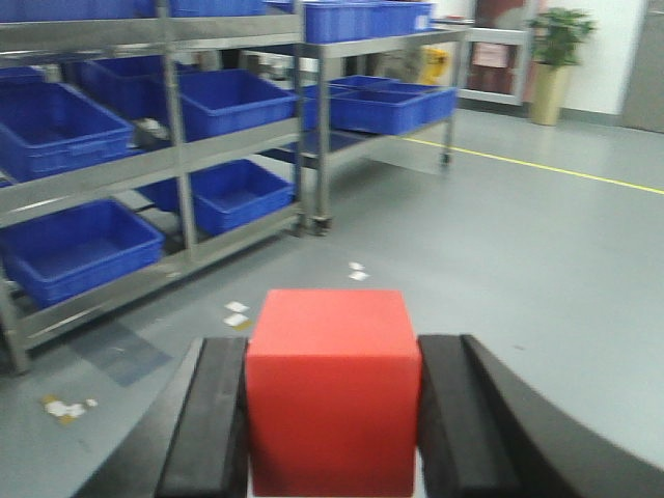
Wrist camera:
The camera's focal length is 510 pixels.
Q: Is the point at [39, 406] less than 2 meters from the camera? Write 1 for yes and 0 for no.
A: 1
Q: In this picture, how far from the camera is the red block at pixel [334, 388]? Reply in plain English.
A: From the viewpoint of this photo, the red block at pixel [334, 388] is 9.5 centimeters away.
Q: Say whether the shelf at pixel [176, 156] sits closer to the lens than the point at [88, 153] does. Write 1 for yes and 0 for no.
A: 0
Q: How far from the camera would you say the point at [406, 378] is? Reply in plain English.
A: The point at [406, 378] has a depth from the camera of 9.5 centimeters.
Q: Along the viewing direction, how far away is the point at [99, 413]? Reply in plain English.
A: The camera is separated from the point at [99, 413] by 143.7 centimeters.
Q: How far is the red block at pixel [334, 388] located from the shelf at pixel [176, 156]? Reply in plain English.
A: The estimated distance from the shelf at pixel [176, 156] to the red block at pixel [334, 388] is 174.1 centimeters.
